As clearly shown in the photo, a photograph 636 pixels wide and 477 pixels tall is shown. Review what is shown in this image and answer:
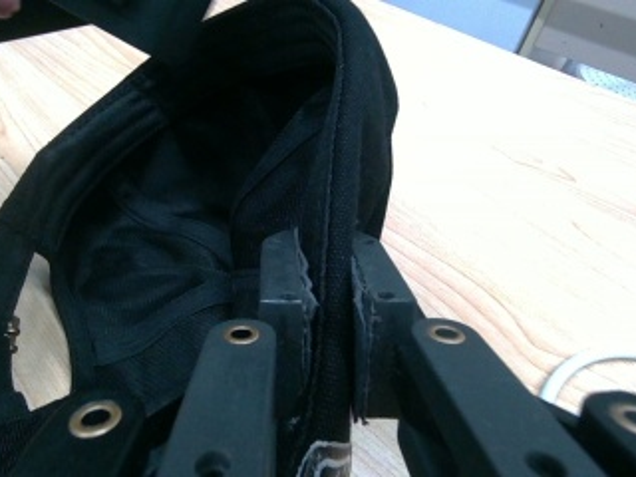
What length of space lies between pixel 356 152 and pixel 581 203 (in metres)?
0.260

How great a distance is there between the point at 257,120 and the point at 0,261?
0.139 meters

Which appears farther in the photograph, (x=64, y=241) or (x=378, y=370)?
(x=64, y=241)

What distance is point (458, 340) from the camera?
70 mm

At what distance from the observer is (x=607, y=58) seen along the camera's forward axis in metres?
1.247

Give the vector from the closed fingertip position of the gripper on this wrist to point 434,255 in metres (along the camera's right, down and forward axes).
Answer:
(0.066, 0.003, 0.135)

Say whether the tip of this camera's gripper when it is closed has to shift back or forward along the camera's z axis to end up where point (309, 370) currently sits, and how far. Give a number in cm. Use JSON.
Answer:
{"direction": "back", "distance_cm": 2.9}

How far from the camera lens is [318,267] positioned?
92 millimetres

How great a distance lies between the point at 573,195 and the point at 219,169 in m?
0.242

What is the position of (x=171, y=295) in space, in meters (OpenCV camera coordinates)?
(-0.069, 0.027, 0.197)

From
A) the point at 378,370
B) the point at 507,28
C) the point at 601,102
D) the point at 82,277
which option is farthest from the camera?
the point at 507,28

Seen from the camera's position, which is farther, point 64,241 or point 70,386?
point 64,241

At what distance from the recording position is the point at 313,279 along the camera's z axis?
92 mm

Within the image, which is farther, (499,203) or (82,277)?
(499,203)

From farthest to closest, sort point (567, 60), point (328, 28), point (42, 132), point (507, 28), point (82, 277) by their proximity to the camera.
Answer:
point (567, 60) > point (507, 28) > point (42, 132) > point (82, 277) > point (328, 28)

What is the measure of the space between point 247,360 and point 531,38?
1.477 metres

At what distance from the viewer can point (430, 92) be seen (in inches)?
15.34

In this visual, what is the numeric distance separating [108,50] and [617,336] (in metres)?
0.424

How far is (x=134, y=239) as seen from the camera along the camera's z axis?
214 millimetres

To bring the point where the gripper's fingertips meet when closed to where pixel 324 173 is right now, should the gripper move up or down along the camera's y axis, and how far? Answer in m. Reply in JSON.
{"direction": "up", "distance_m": 0.021}

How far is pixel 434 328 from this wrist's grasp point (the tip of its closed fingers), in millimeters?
46

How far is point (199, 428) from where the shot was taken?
0.165ft

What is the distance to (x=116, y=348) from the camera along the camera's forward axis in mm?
181

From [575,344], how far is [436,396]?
196mm

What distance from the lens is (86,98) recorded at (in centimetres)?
30.9

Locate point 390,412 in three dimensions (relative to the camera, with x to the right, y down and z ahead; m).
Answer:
(0.013, 0.032, 0.081)

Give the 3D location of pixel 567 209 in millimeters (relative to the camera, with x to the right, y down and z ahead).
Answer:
(162, -19, 296)
